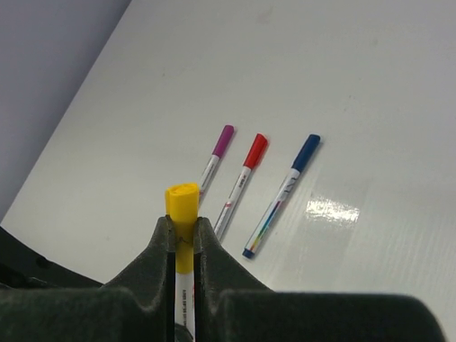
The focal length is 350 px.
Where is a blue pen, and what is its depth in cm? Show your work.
Location: (311, 143)
Opposite edges: (246, 257), (316, 135)
Size in pixels = √((316 - 246)² + (257 - 135)²) = 141 px
Actual size ≈ 14.0 cm
Depth = focal length · actual size / size in pixels = 350 · 14.0 / 141 = 34.8 cm
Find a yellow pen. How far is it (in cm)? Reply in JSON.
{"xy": [181, 197], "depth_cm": 13.4}
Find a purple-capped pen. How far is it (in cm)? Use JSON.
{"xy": [228, 133], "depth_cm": 42.4}
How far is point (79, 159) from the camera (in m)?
0.598
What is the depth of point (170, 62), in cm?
57.1
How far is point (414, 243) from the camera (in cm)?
27.5
